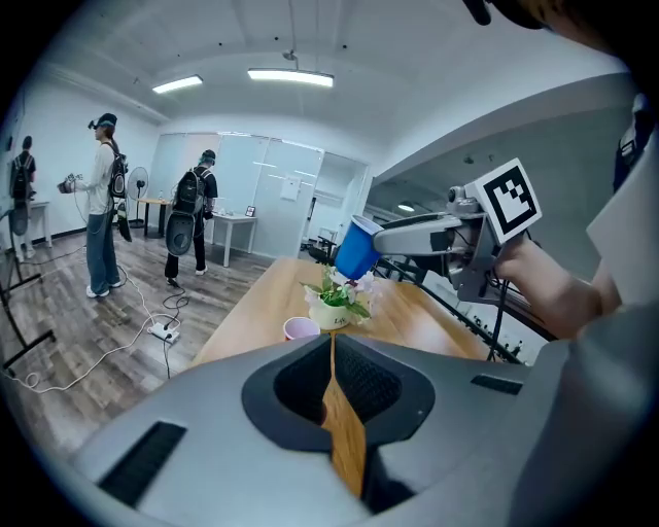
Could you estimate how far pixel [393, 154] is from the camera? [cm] About 222.3 centimeters from the camera.
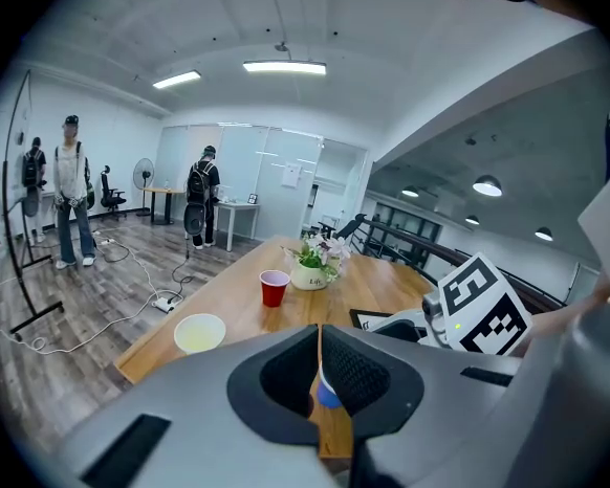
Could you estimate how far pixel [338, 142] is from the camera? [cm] About 289.7 centimeters from the camera.
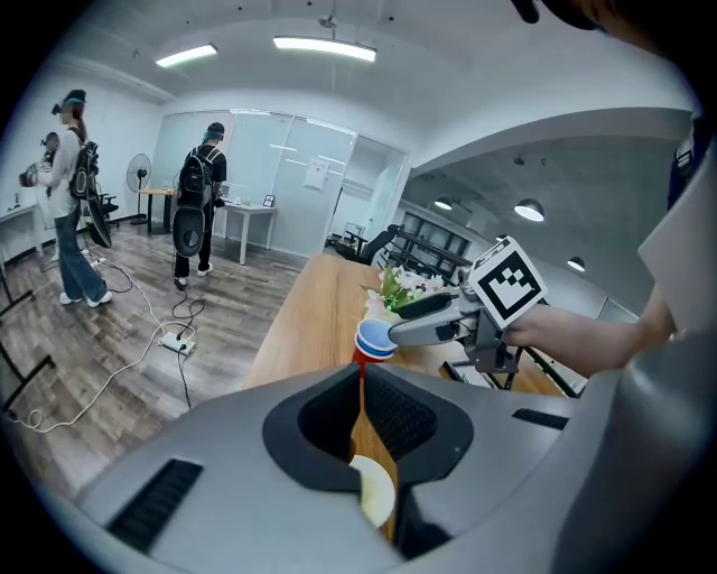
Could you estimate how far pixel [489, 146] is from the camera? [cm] About 113.9 centimeters from the camera.
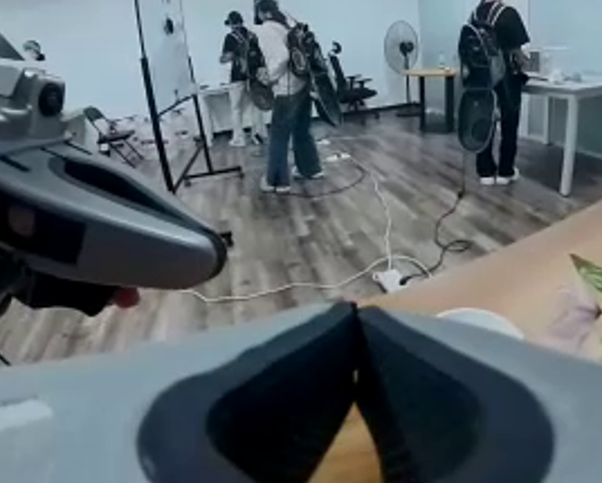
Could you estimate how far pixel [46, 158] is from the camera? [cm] About 14.8 centimeters from the camera.
